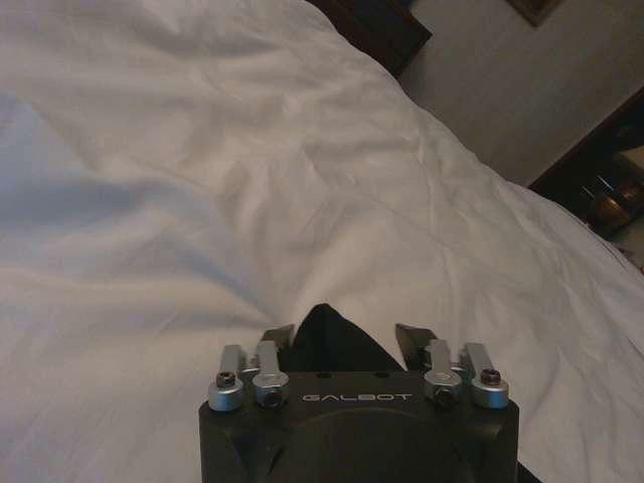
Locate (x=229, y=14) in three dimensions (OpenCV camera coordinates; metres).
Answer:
(-0.115, -0.283, 0.481)

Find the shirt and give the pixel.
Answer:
(324, 328)

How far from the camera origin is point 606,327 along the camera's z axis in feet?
2.291

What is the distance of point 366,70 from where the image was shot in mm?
1037

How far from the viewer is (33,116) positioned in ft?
0.578

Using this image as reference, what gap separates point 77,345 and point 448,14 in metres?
3.374

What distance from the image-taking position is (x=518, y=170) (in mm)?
3365

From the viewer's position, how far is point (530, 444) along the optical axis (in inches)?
11.38

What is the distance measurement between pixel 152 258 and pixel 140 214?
2.4 centimetres

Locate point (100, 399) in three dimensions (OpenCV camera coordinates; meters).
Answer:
(-0.075, 0.052, 0.133)

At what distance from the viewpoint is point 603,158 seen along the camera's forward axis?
299.9 cm

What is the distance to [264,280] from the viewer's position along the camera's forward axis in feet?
0.719

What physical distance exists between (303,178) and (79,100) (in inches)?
5.95

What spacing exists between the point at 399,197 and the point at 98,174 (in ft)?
1.084

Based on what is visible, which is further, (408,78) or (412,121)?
(408,78)

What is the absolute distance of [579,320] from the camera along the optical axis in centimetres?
65.0

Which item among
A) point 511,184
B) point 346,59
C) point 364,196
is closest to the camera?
point 364,196

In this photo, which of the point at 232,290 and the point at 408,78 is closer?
the point at 232,290
